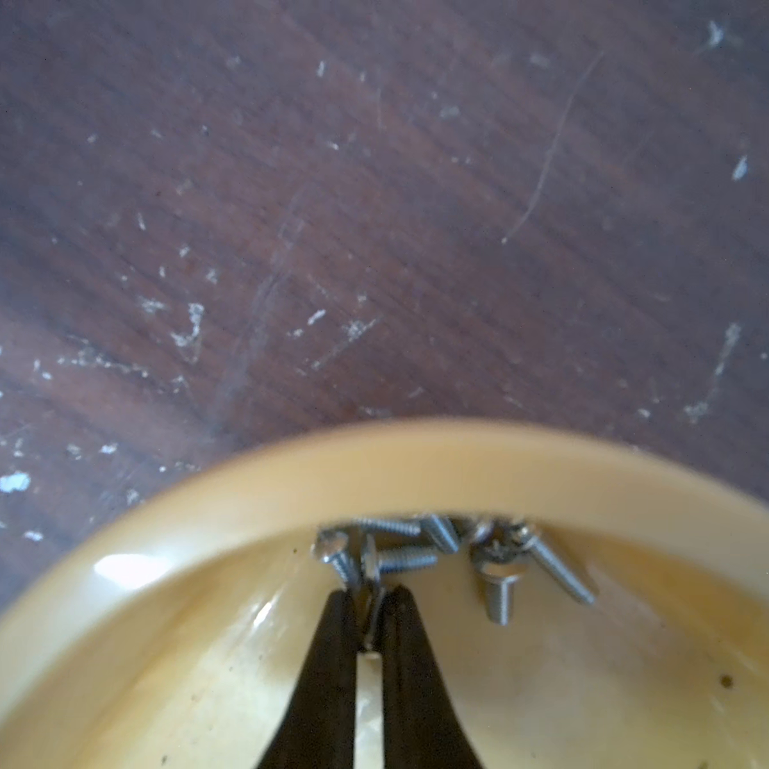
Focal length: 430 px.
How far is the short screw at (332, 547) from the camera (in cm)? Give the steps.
Physical span ~ 1.3 cm
Edge pixels: (318, 533), (360, 575)
Apparent span = sqrt((360 - 318)**2 + (575 - 533)**2) = 59 px
Depth = focal length * physical span / apparent span = 430 * 1.3 / 59 = 9.5 cm
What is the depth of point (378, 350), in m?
0.095
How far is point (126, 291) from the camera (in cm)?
9.7
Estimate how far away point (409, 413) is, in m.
0.096
